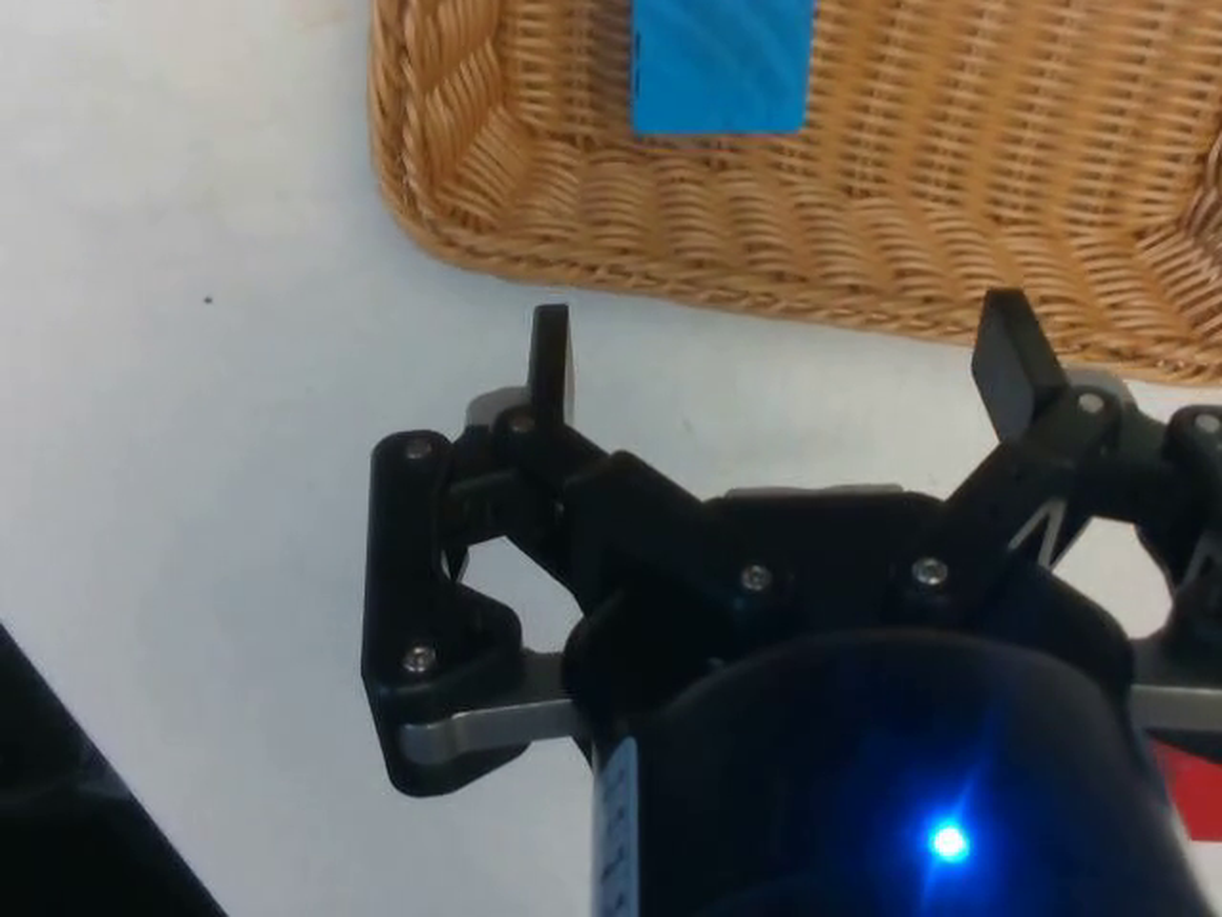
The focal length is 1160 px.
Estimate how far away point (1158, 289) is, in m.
0.391
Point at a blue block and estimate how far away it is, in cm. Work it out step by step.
Position in the image: (718, 65)
Endpoints: (632, 67), (808, 67)
Size in pixels = 808 - 632 = 176 px
Physical size ≈ 4.8 cm
Depth = focal length * physical size / size in pixels = 1160 * 4.8 / 176 = 31.6 cm
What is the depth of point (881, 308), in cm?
36.3
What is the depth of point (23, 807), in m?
1.593
